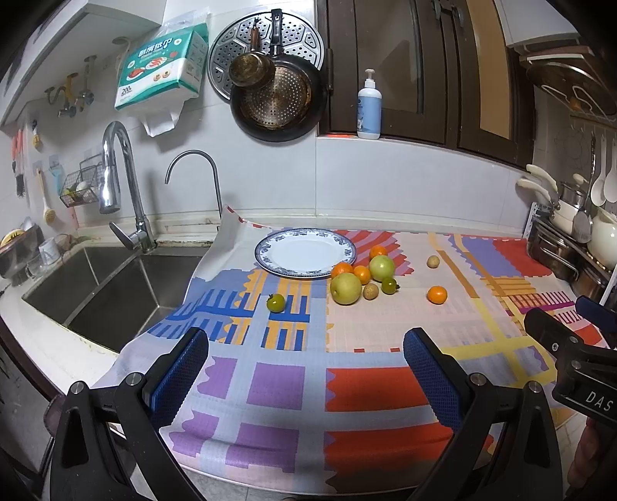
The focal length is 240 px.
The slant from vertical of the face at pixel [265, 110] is 5°.
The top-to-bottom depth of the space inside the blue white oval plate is 1.3 centimeters.
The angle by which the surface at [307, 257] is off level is 1°.
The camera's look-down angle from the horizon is 27°.
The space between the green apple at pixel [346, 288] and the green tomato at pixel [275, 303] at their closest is 7.4 centimeters.
